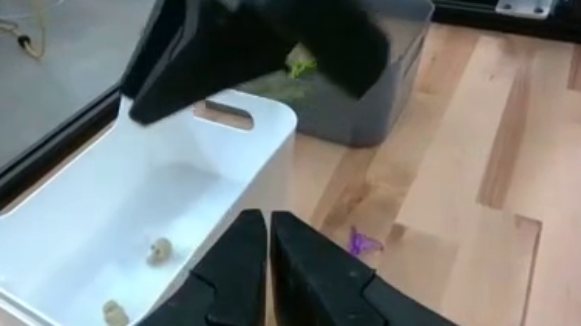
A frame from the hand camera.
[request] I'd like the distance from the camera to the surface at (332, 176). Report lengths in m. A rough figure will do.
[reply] 0.40
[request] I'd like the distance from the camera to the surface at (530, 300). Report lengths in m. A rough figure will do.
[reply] 0.32
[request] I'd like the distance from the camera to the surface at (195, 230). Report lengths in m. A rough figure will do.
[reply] 0.35
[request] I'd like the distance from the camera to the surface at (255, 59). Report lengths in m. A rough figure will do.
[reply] 0.23
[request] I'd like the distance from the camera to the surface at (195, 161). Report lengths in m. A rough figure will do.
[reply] 0.39
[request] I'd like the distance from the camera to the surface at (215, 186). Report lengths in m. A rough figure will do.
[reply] 0.38
